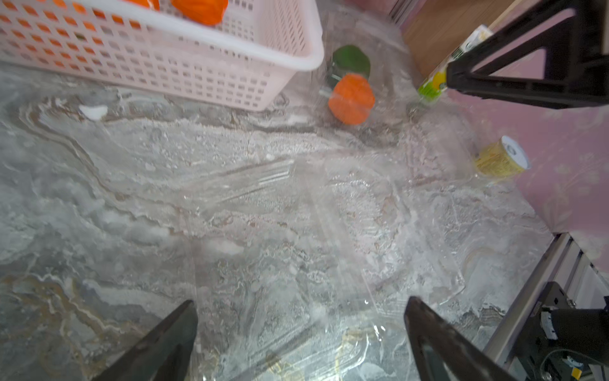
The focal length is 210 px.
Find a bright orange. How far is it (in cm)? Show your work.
Pixel: (352, 101)
Opposite edges: (333, 90), (371, 108)
Size in pixels = √((371 − 333)² + (108 − 90)²) = 42 px
Actual size ≈ 6.1 cm
Depth = focal length × actual size ÷ size in pixels = 210 × 6.1 ÷ 42 = 30.5 cm
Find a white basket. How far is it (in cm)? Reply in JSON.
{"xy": [231, 64], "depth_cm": 19.6}
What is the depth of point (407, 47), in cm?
61.2
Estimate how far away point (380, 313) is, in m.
0.24
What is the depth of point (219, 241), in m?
0.20
